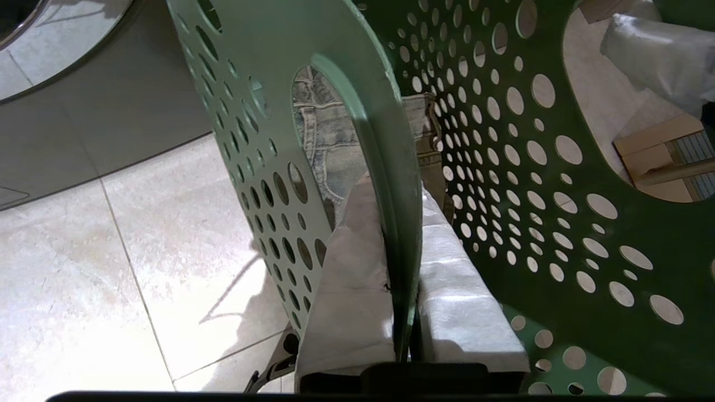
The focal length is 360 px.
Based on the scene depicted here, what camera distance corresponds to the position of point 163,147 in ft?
2.29

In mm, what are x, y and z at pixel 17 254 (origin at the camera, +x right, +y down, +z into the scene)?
(-609, 85, 643)

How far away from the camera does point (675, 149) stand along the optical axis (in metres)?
0.71

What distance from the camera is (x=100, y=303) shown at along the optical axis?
654 millimetres

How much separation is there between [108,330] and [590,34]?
1.37m

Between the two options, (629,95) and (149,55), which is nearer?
(149,55)

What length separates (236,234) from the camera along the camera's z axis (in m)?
0.72

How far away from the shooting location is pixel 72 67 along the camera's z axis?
0.41m

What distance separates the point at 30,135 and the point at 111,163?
18.1 cm

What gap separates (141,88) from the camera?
0.51m

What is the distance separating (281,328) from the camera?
2.305ft

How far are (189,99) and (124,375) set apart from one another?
0.50 meters

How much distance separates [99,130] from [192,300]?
1.103ft

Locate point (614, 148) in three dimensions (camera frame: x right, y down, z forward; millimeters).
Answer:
(618, -140, 852)

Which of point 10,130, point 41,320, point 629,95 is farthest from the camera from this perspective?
point 629,95

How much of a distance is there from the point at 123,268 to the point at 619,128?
3.806ft

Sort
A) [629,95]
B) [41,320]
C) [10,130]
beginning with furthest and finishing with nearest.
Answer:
[629,95] → [41,320] → [10,130]

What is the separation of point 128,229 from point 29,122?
280mm

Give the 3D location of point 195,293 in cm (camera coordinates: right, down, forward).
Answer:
(-30.8, 16.5, 68.9)

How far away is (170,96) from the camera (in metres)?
0.57

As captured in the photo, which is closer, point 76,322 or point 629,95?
point 76,322

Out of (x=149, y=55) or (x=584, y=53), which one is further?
(x=584, y=53)

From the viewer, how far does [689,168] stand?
69.2cm
